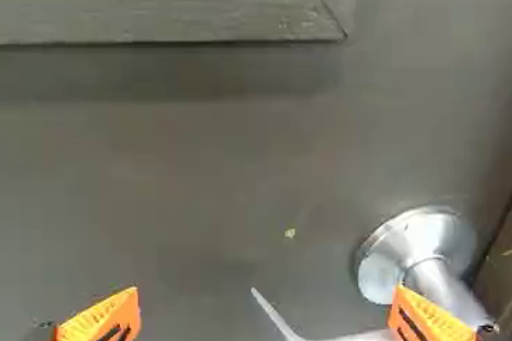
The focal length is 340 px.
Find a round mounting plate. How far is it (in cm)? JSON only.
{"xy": [422, 233], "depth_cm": 21.8}
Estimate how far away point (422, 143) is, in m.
0.191
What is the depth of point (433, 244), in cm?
22.1
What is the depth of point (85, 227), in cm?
18.9
